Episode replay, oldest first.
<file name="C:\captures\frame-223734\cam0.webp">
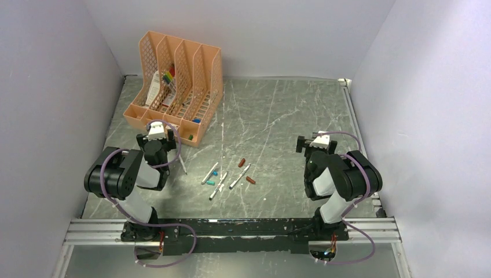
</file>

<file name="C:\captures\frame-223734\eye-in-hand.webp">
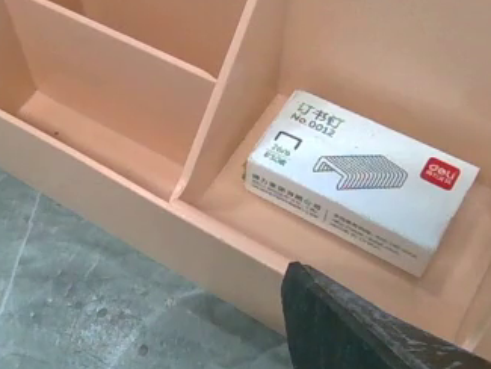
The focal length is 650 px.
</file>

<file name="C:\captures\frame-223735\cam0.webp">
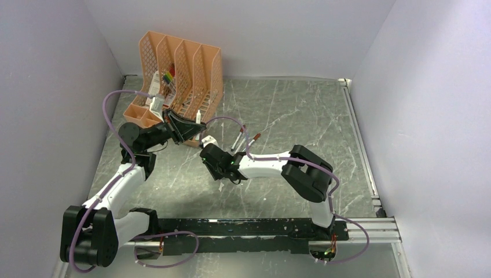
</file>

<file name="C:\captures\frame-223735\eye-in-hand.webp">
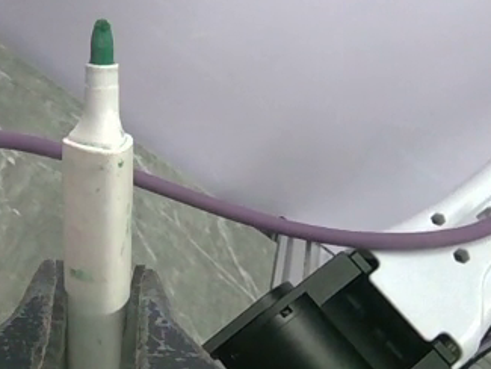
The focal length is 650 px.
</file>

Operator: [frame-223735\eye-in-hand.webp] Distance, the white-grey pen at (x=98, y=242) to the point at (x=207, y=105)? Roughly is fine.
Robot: ~76 centimetres
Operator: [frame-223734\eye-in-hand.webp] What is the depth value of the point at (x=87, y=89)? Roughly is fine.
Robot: ~21 centimetres
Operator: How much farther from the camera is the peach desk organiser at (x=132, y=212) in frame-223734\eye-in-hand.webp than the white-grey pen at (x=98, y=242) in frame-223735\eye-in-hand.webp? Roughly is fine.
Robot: 8 centimetres
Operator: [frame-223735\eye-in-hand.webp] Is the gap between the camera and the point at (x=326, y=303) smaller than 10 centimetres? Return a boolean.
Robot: False
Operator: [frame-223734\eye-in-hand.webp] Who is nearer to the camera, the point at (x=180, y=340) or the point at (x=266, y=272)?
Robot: The point at (x=266, y=272)
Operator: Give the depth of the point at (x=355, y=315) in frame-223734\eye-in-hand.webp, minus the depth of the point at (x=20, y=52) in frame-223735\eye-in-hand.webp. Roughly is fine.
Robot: -74 centimetres
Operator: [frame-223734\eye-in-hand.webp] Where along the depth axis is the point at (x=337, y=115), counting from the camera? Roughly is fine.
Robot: ~19 centimetres
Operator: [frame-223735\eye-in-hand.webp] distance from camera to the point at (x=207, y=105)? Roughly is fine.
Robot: ~86 centimetres
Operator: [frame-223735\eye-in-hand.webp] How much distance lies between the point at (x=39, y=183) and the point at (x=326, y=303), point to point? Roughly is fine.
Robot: ~44 centimetres
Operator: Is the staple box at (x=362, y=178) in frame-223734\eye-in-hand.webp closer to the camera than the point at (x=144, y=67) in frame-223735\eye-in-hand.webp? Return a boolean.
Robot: True
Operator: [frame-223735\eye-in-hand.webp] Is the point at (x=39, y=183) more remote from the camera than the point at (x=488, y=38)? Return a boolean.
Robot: False
